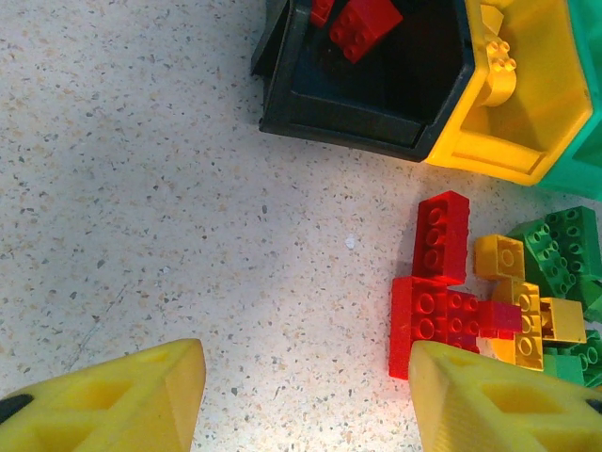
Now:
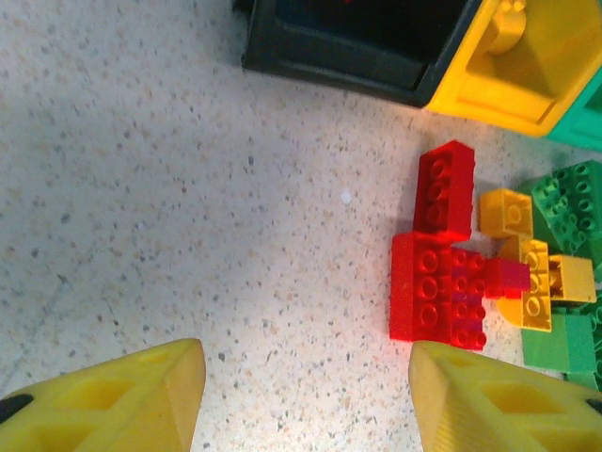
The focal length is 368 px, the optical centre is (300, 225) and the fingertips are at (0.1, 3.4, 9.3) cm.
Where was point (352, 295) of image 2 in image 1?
[354, 333]
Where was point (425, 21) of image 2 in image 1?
[423, 85]
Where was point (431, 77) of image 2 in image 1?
[428, 135]
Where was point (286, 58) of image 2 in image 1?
[298, 121]
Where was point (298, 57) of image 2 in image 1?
[309, 120]
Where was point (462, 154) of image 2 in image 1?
[457, 204]
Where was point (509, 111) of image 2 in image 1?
[501, 163]
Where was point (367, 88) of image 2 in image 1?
[370, 145]
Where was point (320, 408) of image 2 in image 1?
[323, 441]
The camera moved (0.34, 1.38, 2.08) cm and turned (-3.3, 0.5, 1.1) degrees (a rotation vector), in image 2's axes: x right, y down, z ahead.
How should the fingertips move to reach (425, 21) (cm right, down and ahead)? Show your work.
Same point in image 1: (423, 85)
Lens distortion: small
Without the rotation = (423, 85) rotated by (3.3, -0.5, -1.1) degrees = (419, 58)
Parallax in y = 58 − 21 = 37 px
Pixels from centre = 58 − 225 = -167 px
Depth = (focal length × move down − pixels from centre × move ahead) / parallax = (368 × 1.38 − (-167) × 2.08) / 37 = (507.84 − (-347.36)) / 37 = 855.2 / 37 = 23.1 cm
Right of the camera ≈ 7.9 cm
Down from the camera ≈ -13.0 cm
Offset = (right, down, depth) − fingertips = (7.9, -13.0, 23.1) − (0.1, 3.4, 9.3) = (7.8, -16.4, 13.8) cm
Between the fingers? no
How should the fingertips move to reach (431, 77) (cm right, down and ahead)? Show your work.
Same point in image 1: (428, 135)
Lens distortion: small
Without the rotation = (428, 135) rotated by (3.3, -0.5, -1.1) degrees = (424, 110)
Parallax in y = 110 − 77 = 33 px
Pixels from centre = 110 − 225 = -115 px
Depth = (focal length × move down − pixels from centre × move ahead) / parallax = (368 × 1.38 − (-115) × 2.08) / 33 = (507.84 − (-239.2)) / 33 = 747.04 / 33 = 22.6 cm
Right of the camera = (x − centre x) × depth / focal length = (431 − 300) × 22.6 / 368 = 8.0 cm
Down from the camera = (y − centre y) × depth / focal length = (77 − 225) × 22.6 / 368 = -9.1 cm
Offset = (right, down, depth) − fingertips = (8.0, -9.1, 22.6) − (0.1, 3.4, 9.3) = (7.9, -12.5, 13.3) cm
Between the fingers? no
